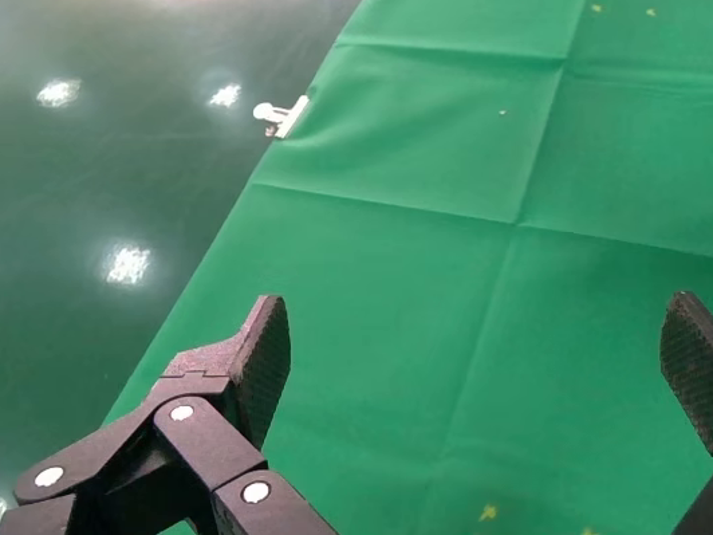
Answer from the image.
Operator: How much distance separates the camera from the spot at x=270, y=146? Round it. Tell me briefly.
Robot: Depth: 0.73 m.
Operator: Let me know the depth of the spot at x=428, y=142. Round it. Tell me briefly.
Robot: The depth is 0.68 m.
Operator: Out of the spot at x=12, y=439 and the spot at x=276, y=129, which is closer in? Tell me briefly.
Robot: The spot at x=12, y=439 is the nearer one.
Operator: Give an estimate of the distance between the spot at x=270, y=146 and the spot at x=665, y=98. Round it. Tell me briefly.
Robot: Somewhere around 0.48 m.
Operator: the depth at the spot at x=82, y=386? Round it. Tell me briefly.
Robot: Approximately 0.61 m.
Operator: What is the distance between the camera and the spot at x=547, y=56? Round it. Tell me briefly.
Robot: Somewhere near 0.72 m.
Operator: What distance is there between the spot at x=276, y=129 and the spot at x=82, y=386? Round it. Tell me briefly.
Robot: Just about 0.36 m.
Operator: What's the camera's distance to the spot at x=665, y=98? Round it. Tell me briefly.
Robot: The depth is 0.65 m.
